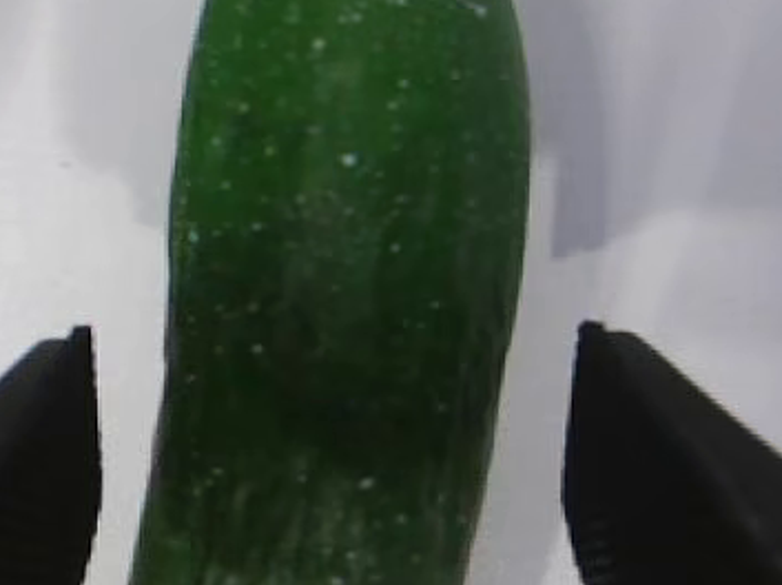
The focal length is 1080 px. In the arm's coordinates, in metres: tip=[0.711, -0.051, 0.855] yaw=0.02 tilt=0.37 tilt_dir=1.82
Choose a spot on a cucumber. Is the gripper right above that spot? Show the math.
Cucumber: at (344, 333)
Spot straight below the gripper: (326, 409)
Error right in the image: about 0.002 m
Error up in the image: about 0.009 m
Image right, in the arm's axes = (cos(yaw), sin(yaw)) = (cos(0.02), sin(0.02)) = (1.000, 0.020)
Image up, in the arm's axes = (-sin(yaw), cos(yaw)) = (-0.020, 1.000)
Move = error right * image right + error up * image up = 0.002 * (1.000, 0.020) + 0.009 * (-0.020, 1.000) = (0.002, 0.009) m
Target = tip + move = (0.711, -0.051) + (0.002, 0.009) = (0.713, -0.042) m
Length of the move = sqrt(0.002^2 + 0.009^2) = 0.009 m
Lined up (within 0.02 m)? 0.009 < 0.02, so yes
